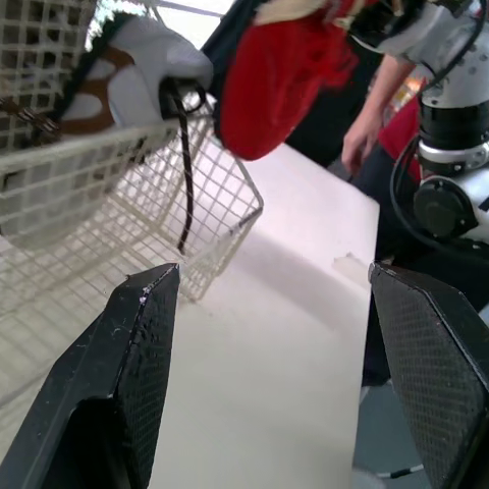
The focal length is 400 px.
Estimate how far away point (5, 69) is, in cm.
21.1
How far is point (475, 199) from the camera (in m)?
0.359
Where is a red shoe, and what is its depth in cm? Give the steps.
Location: (284, 61)
Edge pixels: (255, 25), (318, 92)
Span in the image = √((318 − 255)² + (92 − 25)²) = 92 px
True span ≈ 5.1 cm
Depth = focal length × true span ÷ span in the image = 400 × 5.1 ÷ 92 = 22.2 cm
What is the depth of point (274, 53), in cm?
20.0
